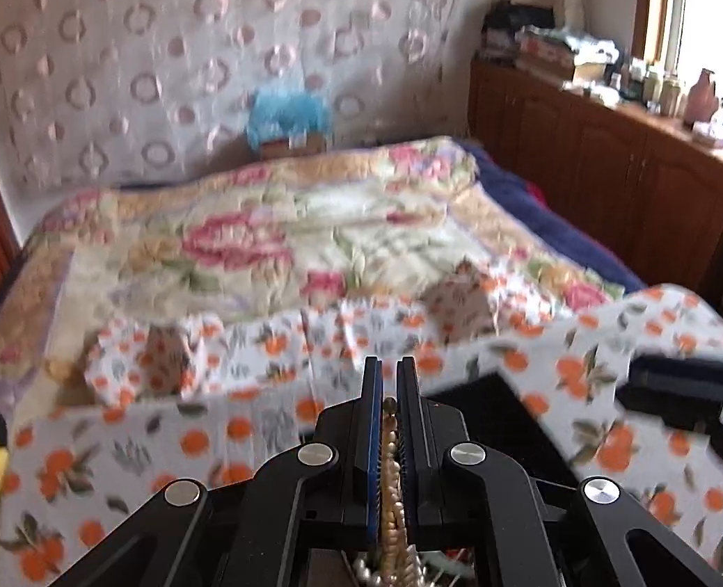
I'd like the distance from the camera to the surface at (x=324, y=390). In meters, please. I'd say 0.310 meters.
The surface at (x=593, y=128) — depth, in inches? About 53.3 inches.
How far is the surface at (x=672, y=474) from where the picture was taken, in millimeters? It's 231 millimeters away.
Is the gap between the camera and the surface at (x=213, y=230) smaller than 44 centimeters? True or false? false
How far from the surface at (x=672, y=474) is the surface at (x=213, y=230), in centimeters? Approximately 106.0 centimeters.
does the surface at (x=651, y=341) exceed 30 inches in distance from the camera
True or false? false
